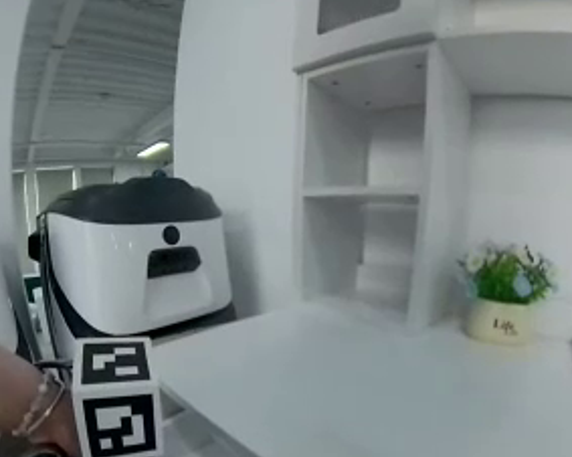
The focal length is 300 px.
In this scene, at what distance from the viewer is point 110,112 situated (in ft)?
14.183

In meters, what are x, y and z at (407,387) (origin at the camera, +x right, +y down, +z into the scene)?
(0.144, 0.185, 0.307)

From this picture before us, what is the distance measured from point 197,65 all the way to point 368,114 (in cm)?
104.8

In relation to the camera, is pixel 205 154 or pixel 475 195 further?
pixel 205 154

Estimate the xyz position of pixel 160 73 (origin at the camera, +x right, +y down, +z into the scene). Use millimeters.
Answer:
(-1373, -1733, 3385)

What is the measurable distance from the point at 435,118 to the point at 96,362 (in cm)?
53.0

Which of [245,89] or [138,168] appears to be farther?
[138,168]

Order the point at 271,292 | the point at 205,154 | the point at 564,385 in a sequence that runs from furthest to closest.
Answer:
the point at 205,154 > the point at 271,292 > the point at 564,385

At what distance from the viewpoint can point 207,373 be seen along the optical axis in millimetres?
366

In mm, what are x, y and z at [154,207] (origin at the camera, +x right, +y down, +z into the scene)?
(-356, -69, 848)

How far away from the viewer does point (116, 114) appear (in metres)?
4.415

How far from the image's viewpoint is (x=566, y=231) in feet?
1.529

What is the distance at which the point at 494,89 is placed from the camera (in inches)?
22.14

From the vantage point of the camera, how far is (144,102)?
4172mm

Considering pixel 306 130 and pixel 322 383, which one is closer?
pixel 322 383

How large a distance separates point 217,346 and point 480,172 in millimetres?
633

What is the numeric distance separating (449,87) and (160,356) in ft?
2.111

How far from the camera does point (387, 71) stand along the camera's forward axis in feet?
1.860

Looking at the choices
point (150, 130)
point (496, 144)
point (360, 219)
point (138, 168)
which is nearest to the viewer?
point (496, 144)

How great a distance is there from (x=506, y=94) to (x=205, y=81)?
1236 mm

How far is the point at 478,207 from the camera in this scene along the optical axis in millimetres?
601

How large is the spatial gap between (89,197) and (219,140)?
2.131 ft

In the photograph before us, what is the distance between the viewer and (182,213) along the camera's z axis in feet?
2.982
